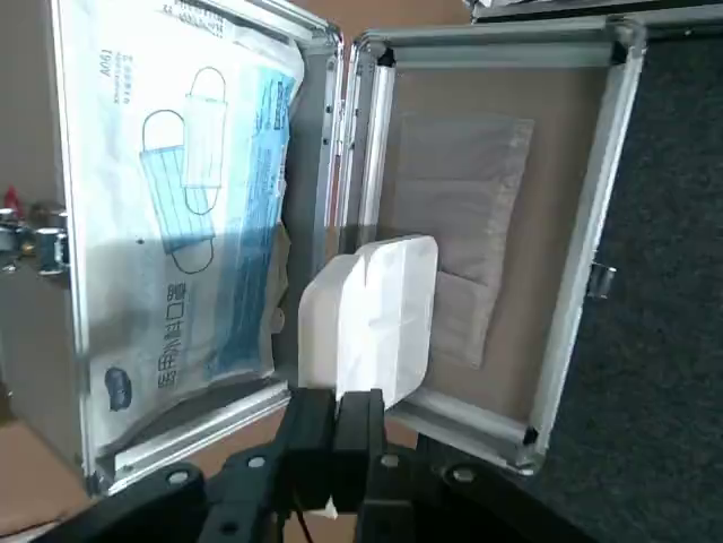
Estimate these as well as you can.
Q1. How much greater is the camera distance to the medical kit at x=209, y=432 than to the lid at x=616, y=148? Write numbers in words.
A1. two inches

Q2. How far is the spot at pixel x=157, y=230 to the lid at x=616, y=148? Write numbers in words.
A2. nine inches

Q3. Okay, the spot at pixel x=77, y=491 versus the spot at pixel x=655, y=104: which one's closer to the camera?
A3. the spot at pixel x=77, y=491

